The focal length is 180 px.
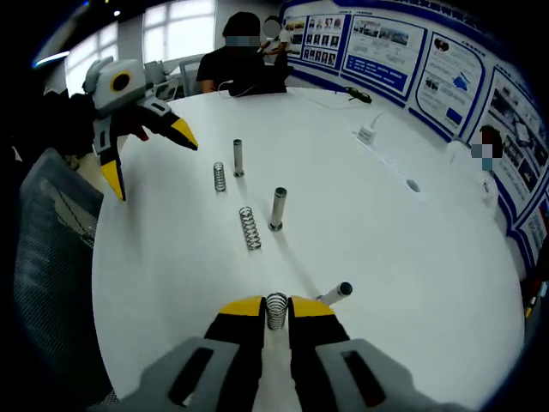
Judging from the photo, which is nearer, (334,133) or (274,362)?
(274,362)

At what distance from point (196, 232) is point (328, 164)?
0.246 m

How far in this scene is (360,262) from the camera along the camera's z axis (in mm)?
195

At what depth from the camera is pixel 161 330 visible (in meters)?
0.121

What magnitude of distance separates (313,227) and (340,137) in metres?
0.286

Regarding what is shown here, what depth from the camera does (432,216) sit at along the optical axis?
26.5 centimetres

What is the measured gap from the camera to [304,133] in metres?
0.379

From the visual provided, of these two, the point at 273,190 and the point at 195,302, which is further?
the point at 273,190

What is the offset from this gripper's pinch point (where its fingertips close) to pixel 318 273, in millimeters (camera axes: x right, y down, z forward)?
(40, 4, 57)

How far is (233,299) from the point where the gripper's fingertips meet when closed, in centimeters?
6.0

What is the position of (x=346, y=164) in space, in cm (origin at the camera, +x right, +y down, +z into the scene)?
(13.0, -9.1, 31.9)

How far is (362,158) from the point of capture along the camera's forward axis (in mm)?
346

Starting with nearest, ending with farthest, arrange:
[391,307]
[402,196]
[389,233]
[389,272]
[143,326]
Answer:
[143,326]
[391,307]
[389,272]
[389,233]
[402,196]

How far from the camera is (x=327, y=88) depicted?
2.513 m

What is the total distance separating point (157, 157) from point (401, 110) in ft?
7.789

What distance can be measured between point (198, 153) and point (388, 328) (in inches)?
15.32

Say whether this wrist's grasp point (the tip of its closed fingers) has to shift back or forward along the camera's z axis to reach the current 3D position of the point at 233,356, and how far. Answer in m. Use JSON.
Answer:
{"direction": "back", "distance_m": 0.079}

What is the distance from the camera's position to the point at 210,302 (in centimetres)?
15.0

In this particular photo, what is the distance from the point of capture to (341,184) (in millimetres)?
278

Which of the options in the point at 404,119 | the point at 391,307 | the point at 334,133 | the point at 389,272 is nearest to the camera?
the point at 391,307

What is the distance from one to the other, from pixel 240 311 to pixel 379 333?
16.3 centimetres

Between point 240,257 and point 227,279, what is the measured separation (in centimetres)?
2.8

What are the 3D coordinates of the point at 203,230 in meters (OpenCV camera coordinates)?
(-0.087, 0.022, 0.200)

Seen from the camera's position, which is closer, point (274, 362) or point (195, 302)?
point (274, 362)

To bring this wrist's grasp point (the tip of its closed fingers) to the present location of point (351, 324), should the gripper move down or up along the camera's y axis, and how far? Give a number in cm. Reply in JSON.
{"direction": "down", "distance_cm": 5.4}

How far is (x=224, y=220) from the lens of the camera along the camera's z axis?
0.698 feet

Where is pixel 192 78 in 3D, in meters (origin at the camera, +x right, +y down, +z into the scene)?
(-0.570, -0.891, 0.861)
